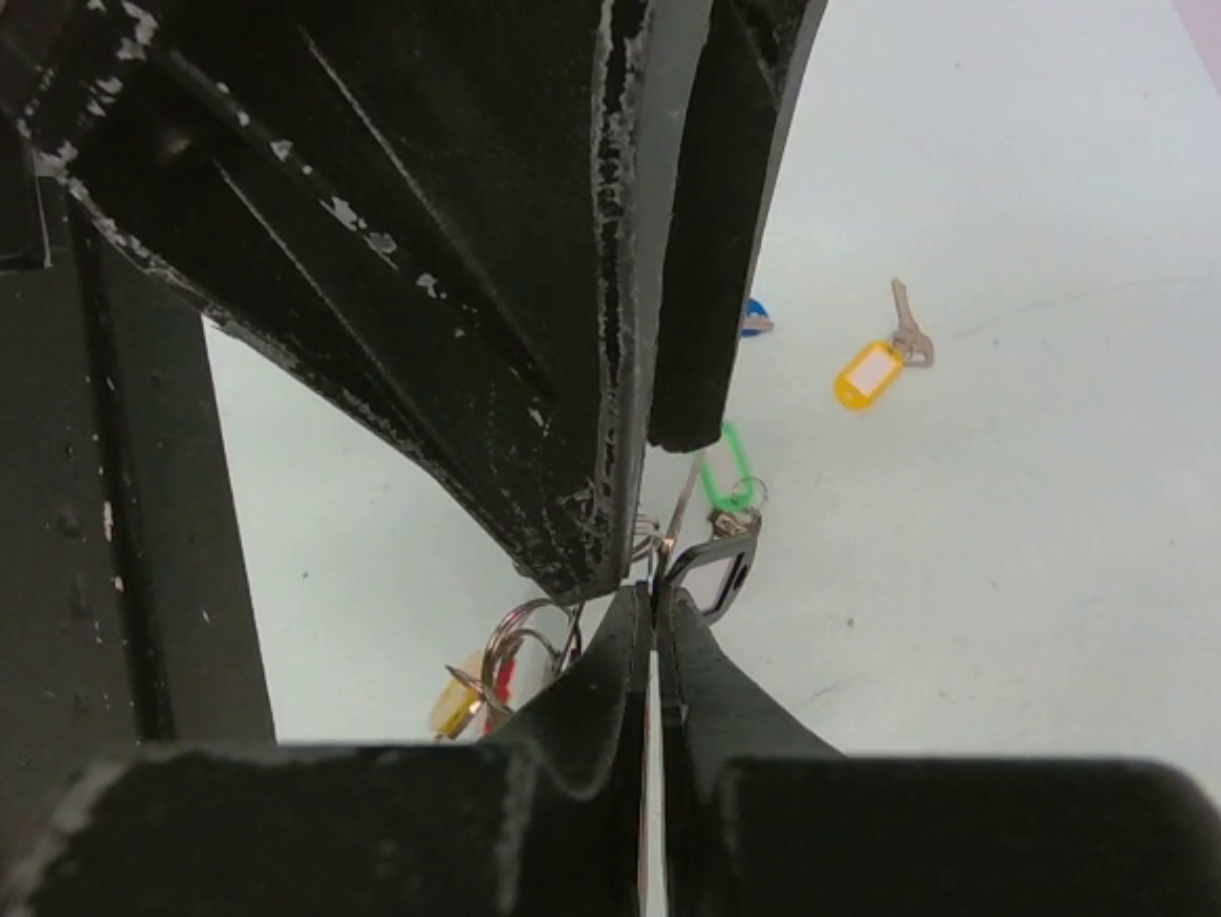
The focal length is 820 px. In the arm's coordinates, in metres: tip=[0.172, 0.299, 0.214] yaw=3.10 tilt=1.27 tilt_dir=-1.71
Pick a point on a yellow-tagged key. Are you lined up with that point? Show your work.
Yellow-tagged key: at (873, 376)
Spot straight below the gripper: (514, 721)
Offset right in the picture ≈ 0.174 m
Offset up in the picture ≈ 0.177 m
Picture right, in the arm's axes = (cos(yaw), sin(yaw)) = (cos(3.10), sin(3.10)) = (-0.999, 0.042)
Picture up, in the arm's axes = (-sin(yaw), cos(yaw)) = (-0.042, -0.999)
Move = offset right × picture right + offset up × picture up = 0.174 × (-0.999, 0.042) + 0.177 × (-0.042, -0.999) = (-0.181, -0.170) m
Target = tip + move = (0.172, 0.299) + (-0.181, -0.170) = (-0.009, 0.129) m
Distance to move = √((-0.181)² + (-0.170)²) = 0.248 m
Lined up (within 0.02 m)? 0.248 ≥ 0.02, so no
